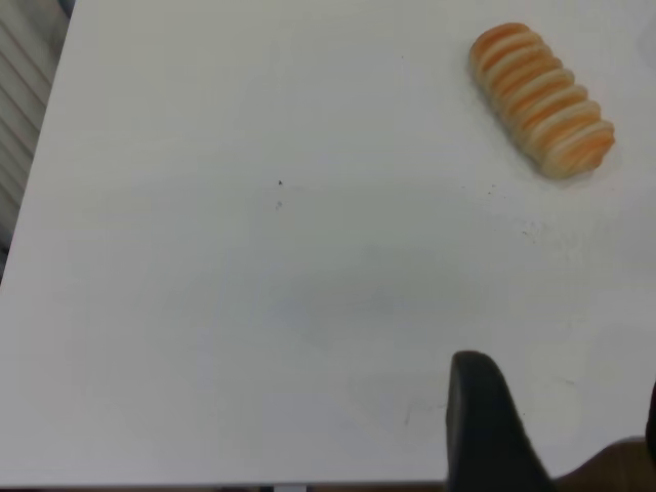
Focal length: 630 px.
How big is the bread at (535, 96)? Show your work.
Actual span: about 15.0 cm
Opposite edges: (485, 33), (593, 168)
Span in the image = sqrt((593 - 485)^2 + (168 - 33)^2) = 173 px
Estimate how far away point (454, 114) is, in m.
0.545
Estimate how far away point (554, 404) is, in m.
0.433
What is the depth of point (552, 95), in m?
0.504
